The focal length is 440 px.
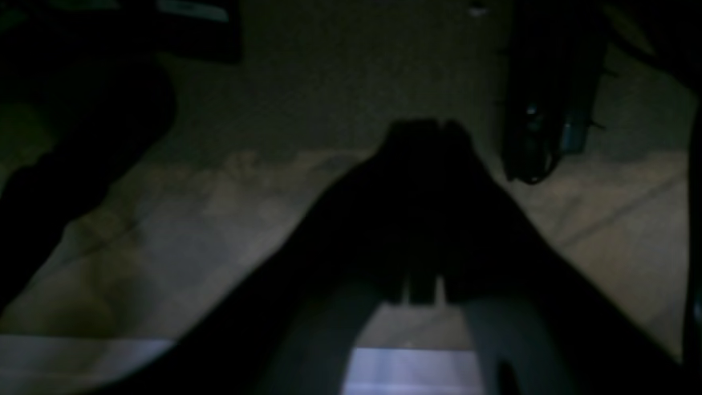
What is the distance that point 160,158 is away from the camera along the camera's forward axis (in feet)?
2.619

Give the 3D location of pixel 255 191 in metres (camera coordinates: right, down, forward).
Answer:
(-0.166, -0.012, 0.814)

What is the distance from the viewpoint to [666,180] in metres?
0.647

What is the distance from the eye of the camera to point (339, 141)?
28.73 inches

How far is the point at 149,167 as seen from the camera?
0.812 m

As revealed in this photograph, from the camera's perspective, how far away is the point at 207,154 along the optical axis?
782 millimetres

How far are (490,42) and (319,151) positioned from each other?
1.071 feet

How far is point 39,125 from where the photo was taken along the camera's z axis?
816 millimetres

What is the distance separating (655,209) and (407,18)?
0.527 meters

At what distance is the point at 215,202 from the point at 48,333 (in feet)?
1.894

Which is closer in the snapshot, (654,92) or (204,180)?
(654,92)

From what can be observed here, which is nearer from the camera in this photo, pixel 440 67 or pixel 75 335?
pixel 440 67

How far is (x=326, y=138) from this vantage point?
0.730 meters

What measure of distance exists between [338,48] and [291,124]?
15.5cm

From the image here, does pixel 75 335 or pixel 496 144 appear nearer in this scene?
pixel 496 144

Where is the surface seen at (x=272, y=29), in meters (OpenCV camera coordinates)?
(-0.110, -0.240, 0.634)

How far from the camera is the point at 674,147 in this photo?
611mm

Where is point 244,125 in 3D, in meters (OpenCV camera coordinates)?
(-0.170, -0.118, 0.739)

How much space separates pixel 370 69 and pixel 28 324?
0.967 m

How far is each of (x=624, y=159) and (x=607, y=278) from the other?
0.268 meters

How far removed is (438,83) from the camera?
640mm
